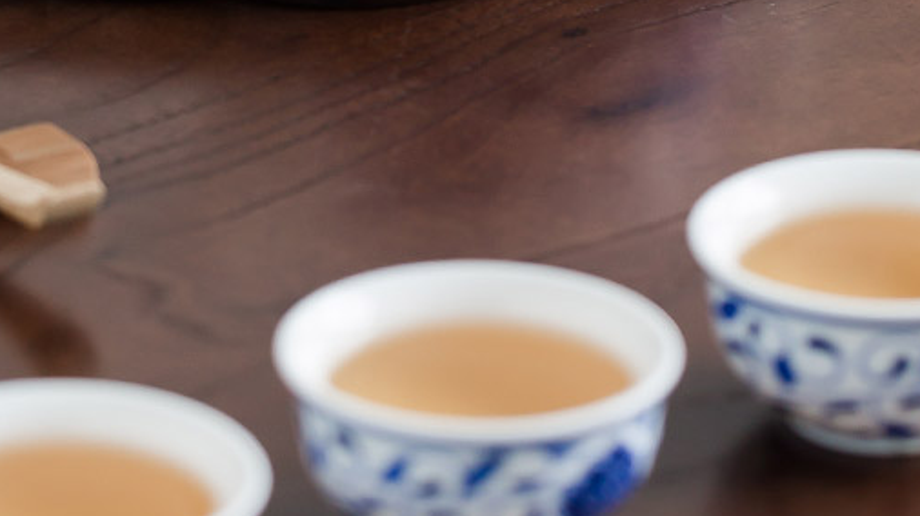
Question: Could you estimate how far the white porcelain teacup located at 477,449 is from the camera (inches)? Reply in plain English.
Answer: Measured from the camera, the white porcelain teacup located at 477,449 is 26.2 inches away.

